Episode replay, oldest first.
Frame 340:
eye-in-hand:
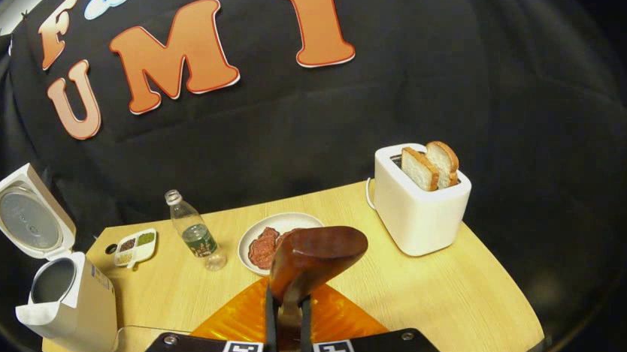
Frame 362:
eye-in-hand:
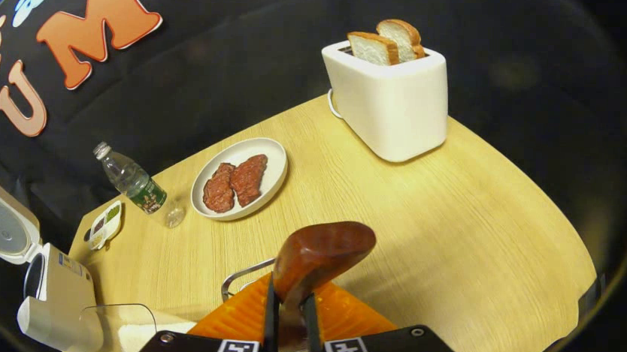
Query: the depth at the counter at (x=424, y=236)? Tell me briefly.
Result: It's about 0.249m away.
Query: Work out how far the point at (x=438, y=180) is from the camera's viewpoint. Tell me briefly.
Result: 0.295m or so.
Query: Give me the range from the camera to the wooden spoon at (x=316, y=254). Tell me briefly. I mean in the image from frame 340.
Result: It's roughly 0.074m from the lens.
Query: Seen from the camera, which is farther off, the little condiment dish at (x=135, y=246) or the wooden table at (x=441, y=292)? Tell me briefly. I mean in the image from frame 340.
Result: The little condiment dish is farther.
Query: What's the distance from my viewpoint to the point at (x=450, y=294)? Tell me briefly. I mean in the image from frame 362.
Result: Approximately 0.189m.
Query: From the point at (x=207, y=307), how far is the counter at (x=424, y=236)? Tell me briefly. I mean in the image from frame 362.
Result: It's about 0.293m.
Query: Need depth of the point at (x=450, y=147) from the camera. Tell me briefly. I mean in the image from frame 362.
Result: It's roughly 0.324m from the lens.
